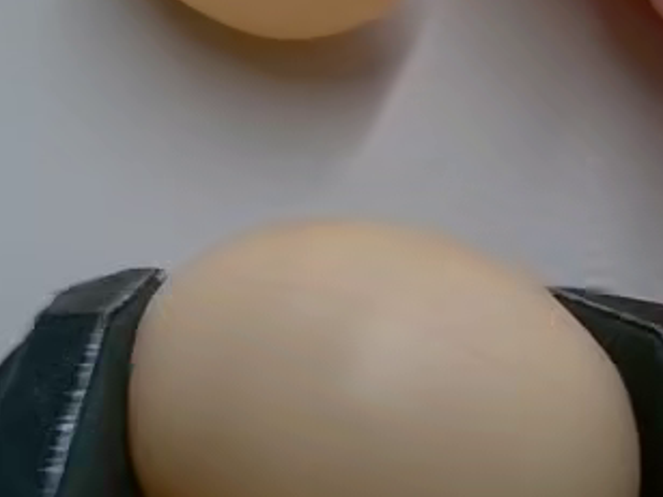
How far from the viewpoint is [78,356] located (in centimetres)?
7.3

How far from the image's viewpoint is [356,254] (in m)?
0.08

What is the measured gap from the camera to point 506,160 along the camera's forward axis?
11.7cm

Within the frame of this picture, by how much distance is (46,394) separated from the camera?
68 mm

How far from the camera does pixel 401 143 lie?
115 millimetres

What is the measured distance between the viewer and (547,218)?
11.3cm

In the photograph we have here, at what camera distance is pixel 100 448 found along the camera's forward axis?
6.9 centimetres

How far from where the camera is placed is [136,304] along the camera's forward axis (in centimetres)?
8.6

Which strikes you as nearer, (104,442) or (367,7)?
(104,442)

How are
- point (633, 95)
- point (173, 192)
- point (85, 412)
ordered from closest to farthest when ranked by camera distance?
point (85, 412), point (173, 192), point (633, 95)

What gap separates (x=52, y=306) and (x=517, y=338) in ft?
0.15

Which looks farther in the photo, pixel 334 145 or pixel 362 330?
pixel 334 145

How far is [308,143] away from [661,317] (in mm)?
50

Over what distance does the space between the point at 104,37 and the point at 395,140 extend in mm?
41

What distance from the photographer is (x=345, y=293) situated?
0.238 ft

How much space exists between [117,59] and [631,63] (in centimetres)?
7.4

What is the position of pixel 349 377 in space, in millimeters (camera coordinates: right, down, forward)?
(1, 10, 68)

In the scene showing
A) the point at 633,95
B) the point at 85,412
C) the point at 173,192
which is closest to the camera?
the point at 85,412

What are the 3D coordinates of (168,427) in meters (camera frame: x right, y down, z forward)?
(-0.014, 0.015, 0.073)

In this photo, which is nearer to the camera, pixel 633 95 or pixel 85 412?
pixel 85 412

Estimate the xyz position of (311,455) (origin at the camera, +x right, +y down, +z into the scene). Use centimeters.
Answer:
(-0.2, 1.6, 6.7)

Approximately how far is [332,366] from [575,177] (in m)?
0.06
